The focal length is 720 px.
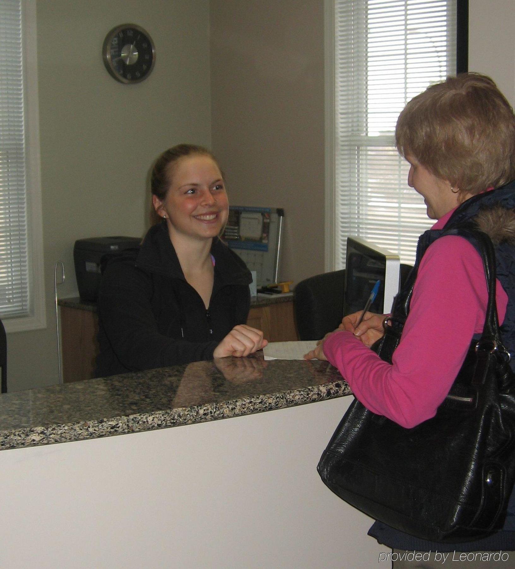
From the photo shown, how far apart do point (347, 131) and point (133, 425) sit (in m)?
3.30

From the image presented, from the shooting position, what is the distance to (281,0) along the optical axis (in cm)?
426

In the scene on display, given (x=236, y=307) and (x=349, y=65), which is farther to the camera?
(x=349, y=65)

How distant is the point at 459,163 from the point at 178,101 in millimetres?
3776

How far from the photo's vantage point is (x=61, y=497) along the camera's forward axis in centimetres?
107

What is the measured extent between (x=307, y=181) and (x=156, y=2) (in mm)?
1469

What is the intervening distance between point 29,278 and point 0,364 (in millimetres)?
1312

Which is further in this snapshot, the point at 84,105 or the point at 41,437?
the point at 84,105

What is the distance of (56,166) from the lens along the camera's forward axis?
4.08 m

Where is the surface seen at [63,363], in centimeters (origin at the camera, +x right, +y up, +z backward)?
(-112, -45, -412)

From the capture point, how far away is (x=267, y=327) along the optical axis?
13.0 ft

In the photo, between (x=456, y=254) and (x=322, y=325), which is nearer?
(x=456, y=254)

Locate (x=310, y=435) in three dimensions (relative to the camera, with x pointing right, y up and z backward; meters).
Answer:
(0.09, -0.27, -1.29)

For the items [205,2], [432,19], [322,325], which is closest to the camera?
[322,325]

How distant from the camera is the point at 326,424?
51.7 inches

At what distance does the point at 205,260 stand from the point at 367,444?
1.26 metres

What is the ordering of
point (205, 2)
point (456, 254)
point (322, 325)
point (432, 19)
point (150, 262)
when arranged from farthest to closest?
point (205, 2) > point (432, 19) > point (322, 325) > point (150, 262) > point (456, 254)

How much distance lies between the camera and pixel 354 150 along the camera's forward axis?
13.4 ft

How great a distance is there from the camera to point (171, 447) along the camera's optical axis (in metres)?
1.15

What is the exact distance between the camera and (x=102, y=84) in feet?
13.9

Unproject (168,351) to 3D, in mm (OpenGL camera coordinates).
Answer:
(-215, -161, -1738)

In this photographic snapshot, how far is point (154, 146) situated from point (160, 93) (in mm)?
341

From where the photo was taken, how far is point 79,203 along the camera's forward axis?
4188mm
